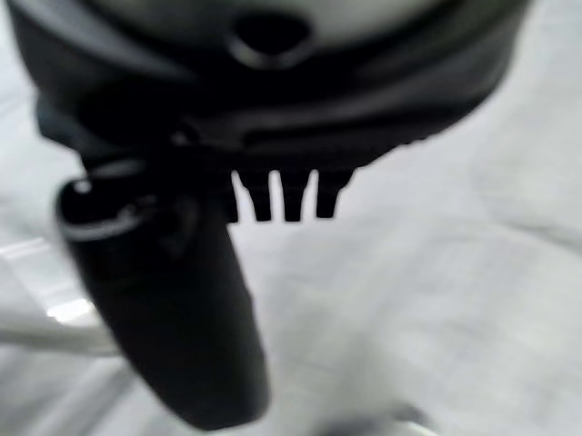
- For this image, determine the depth of the point at x=191, y=346. Answer in centimetres. Round it. Number only.
= 7
- What depth would a depth sensor at the camera report for the point at x=167, y=361 (centimetres)? Round it. Number only.
= 7
- What's the depth of the point at x=205, y=410 in this frame (centimetres)? Round it. Number only.
= 8
- Camera distance of the point at x=45, y=44 (centimetres)? Round it. Number only.
= 4
- Quick one: depth of the point at x=218, y=272 (centimetres)? Round it. Number only.
= 7
